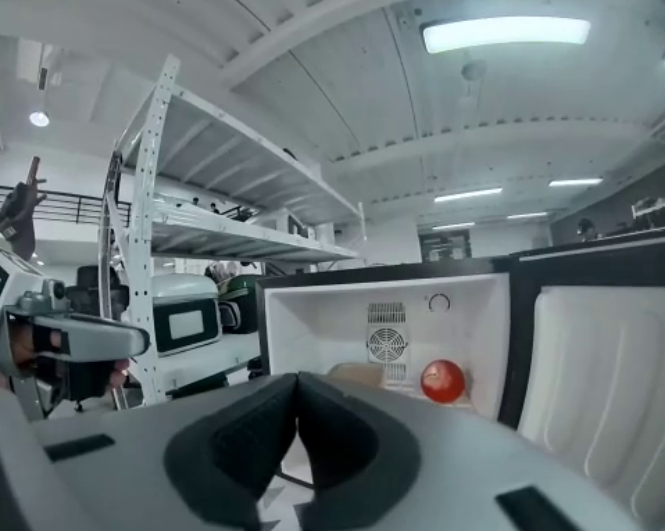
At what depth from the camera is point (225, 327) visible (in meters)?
0.781

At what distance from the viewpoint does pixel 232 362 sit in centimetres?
55.7

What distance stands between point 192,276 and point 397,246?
200.20 inches

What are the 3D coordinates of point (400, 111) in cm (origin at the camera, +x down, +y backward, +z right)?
(-162.8, -194.9, 77.0)

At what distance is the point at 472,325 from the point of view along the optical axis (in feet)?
1.177

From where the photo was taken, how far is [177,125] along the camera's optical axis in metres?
0.563

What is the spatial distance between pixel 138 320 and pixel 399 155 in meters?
3.028

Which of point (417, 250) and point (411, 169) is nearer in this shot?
point (411, 169)

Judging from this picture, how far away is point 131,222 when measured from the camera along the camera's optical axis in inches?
13.43

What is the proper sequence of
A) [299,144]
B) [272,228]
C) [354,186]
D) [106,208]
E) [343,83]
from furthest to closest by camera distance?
[354,186] > [299,144] > [343,83] > [272,228] > [106,208]

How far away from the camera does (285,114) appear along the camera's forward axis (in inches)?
71.52

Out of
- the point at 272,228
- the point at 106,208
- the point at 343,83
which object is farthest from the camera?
the point at 343,83

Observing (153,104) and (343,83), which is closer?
(153,104)

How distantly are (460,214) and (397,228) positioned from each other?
156.0 cm

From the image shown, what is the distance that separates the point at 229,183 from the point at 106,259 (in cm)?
79.9

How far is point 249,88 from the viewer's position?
1.384 metres

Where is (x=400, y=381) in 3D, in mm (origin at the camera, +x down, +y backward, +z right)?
(273, -456, 168)

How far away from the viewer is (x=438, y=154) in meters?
2.784

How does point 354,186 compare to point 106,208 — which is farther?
point 354,186

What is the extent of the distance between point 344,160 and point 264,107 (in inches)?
55.98

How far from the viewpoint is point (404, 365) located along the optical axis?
462mm

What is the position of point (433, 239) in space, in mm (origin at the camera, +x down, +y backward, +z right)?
(-650, -5037, 2510)

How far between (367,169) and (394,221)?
253.2 cm
